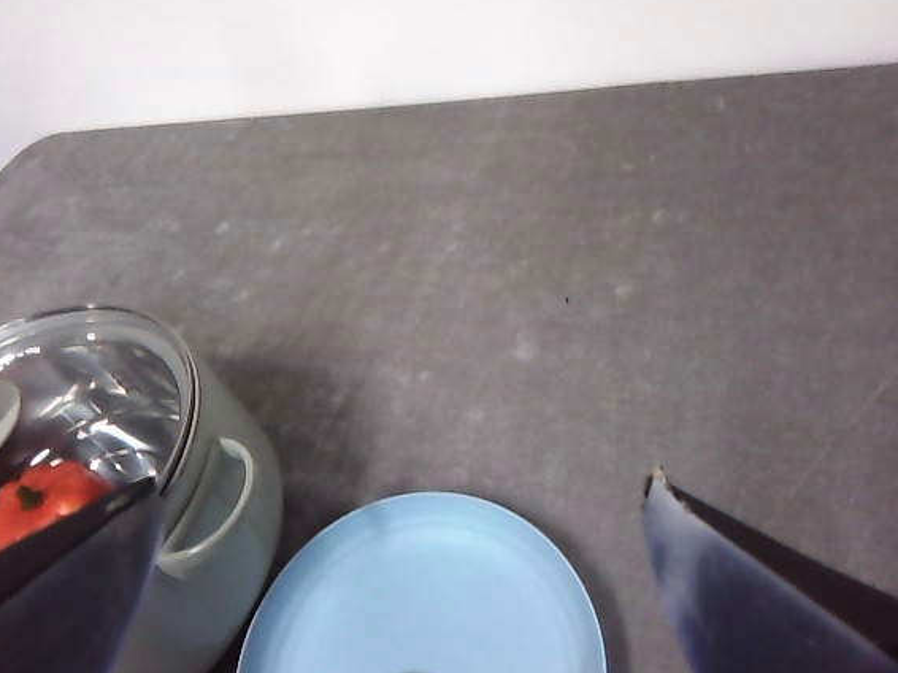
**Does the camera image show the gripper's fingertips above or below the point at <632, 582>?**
Above

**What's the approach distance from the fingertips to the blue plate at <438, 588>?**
22.8 centimeters

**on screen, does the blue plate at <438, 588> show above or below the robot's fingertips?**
Below

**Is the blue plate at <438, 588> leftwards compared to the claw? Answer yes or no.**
No

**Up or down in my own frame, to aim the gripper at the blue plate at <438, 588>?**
Down

